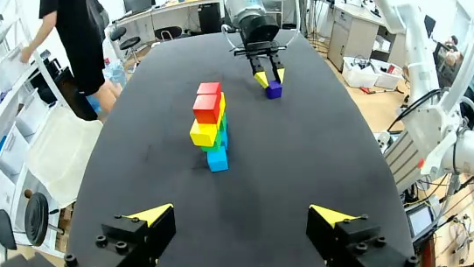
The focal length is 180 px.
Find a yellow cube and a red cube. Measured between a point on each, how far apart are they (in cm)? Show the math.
Yellow cube: at (203, 132), depth ≈ 25.6 cm
Red cube: at (207, 103), depth ≈ 24.9 cm
Offset across the image ≈ 4.0 cm
Depth offset = 25.6 − 24.9 = 0.7 cm
Distance = √(offset across the image² + depth offset²) = √(4.0² + 0.7²) = 4.1 cm
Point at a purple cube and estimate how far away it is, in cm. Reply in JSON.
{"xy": [273, 90], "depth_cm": 40.4}
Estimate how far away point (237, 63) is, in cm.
53.9
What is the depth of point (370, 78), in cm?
156.2
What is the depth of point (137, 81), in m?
0.529
